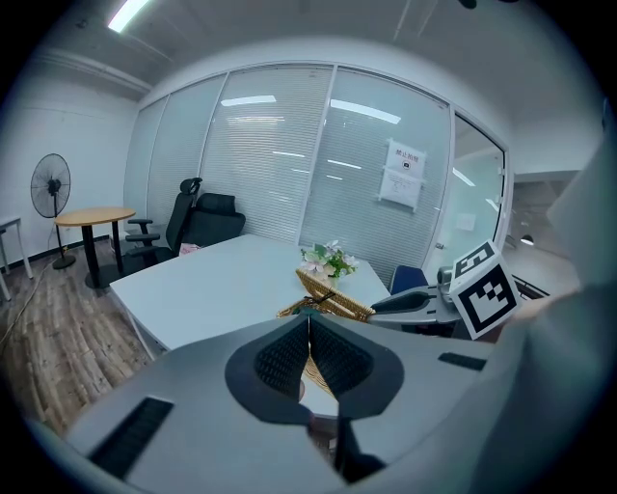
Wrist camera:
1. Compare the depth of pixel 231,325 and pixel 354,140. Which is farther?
pixel 354,140
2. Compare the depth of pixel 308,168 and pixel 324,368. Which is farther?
pixel 308,168
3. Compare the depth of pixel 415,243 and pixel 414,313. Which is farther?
pixel 415,243
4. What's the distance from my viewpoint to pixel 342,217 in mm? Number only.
1079
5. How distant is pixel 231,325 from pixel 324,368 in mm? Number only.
328
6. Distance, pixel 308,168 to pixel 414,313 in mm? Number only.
1100
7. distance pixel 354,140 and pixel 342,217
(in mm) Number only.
608
